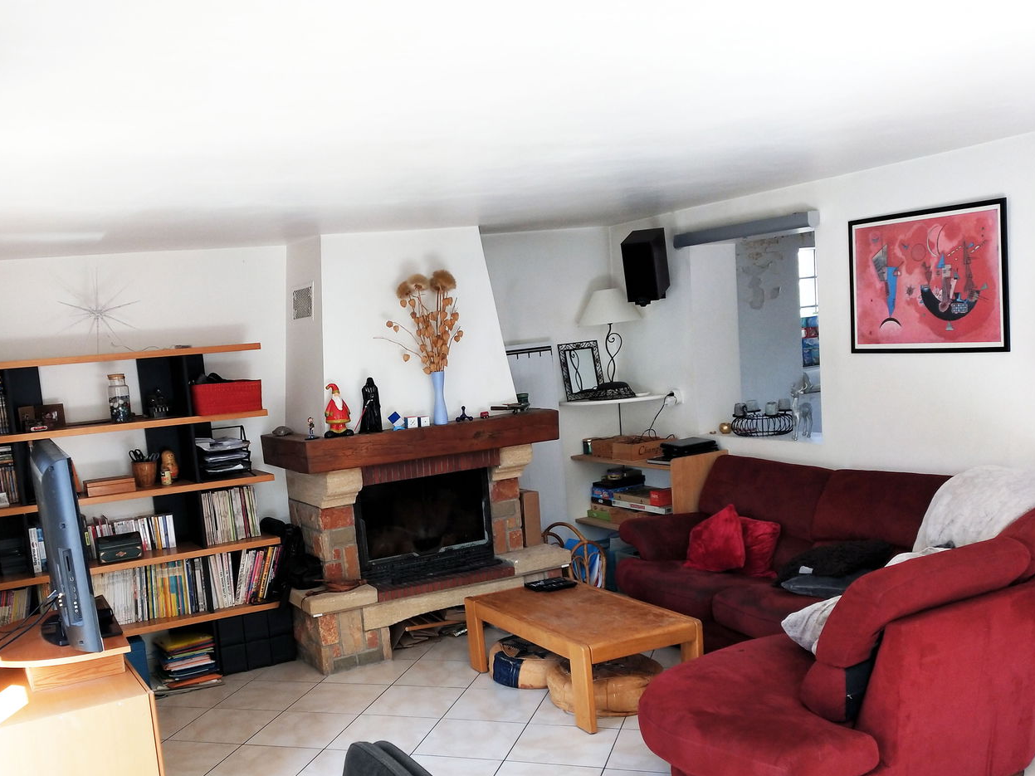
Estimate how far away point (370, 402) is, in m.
4.766
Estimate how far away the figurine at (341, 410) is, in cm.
471.8
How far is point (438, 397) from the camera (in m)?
5.180
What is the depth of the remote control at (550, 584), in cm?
496.4
